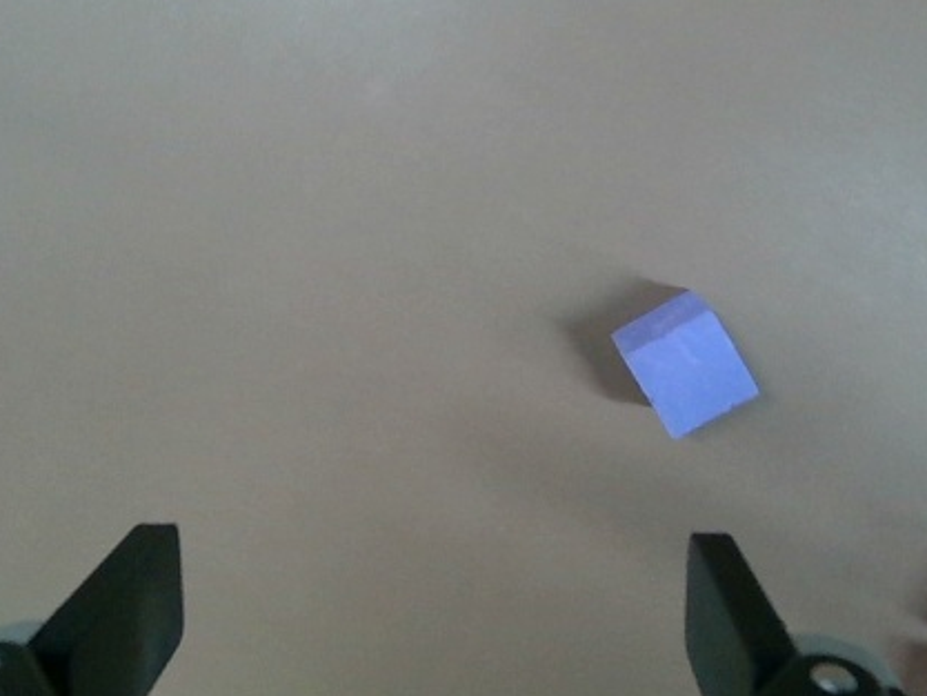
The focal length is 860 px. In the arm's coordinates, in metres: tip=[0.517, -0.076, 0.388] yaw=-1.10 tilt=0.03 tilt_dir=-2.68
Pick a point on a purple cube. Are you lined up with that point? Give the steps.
Purple cube: at (683, 359)
Going straight down, the gripper lands at: (474, 274)
Error right in the picture ≈ 0.123 m
Error up in the picture ≈ -0.043 m
Picture right, in the arm's axes = (cos(yaw), sin(yaw)) = (cos(-1.10), sin(-1.10)) = (0.454, -0.891)
Picture up, in the arm's axes = (-sin(yaw), cos(yaw)) = (0.891, 0.454)
Move = error right × picture right + error up × picture up = 0.123 × (0.454, -0.891) + (-0.043) × (0.891, 0.454) = (0.018, -0.129) m
Target = tip + move = (0.517, -0.076) + (0.018, -0.129) = (0.535, -0.205) m
Distance to move = √(0.018² + (-0.129)²) = 0.130 m
Lined up (within 0.02 m)? 0.130 ≥ 0.02, so no
